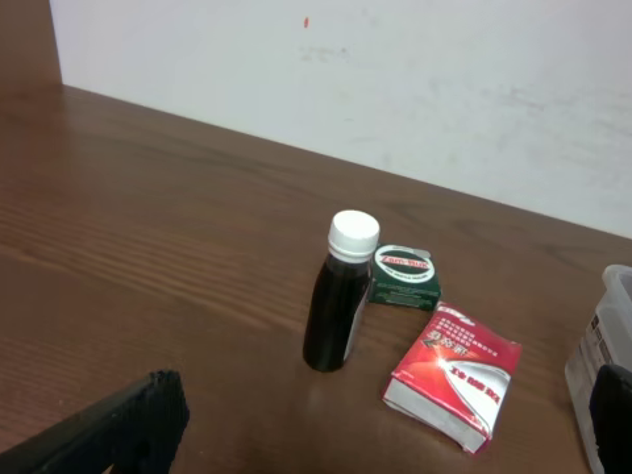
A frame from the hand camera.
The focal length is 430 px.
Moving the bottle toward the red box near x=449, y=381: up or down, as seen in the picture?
Down.

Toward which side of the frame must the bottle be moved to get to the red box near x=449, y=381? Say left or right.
Right.

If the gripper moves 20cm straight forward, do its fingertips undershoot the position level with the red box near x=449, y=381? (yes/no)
No.

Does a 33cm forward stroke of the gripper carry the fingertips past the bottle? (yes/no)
Yes.

